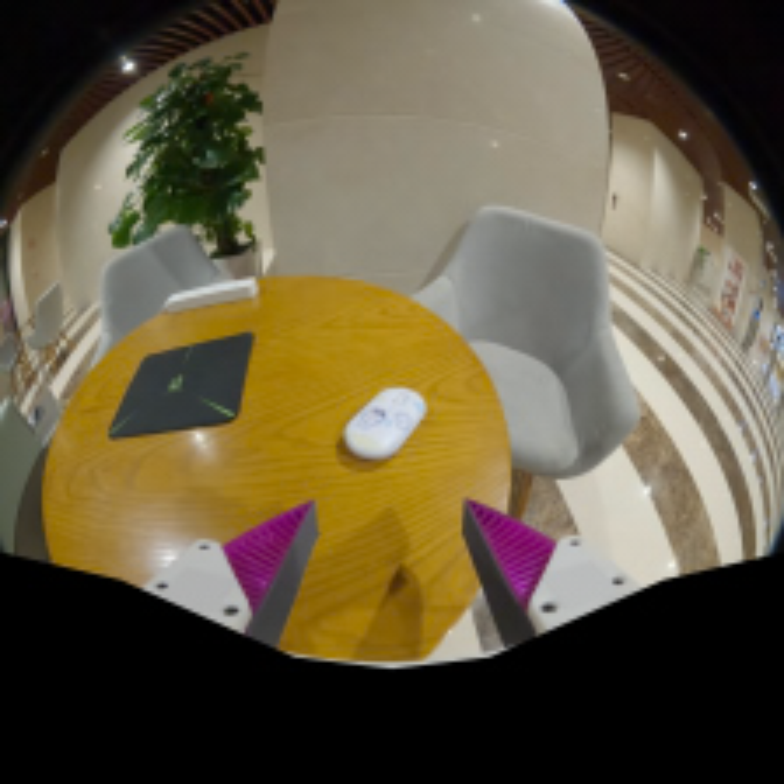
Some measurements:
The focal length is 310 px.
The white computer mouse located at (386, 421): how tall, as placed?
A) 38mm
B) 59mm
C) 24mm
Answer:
C
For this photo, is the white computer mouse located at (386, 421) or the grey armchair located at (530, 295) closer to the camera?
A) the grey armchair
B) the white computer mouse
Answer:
B
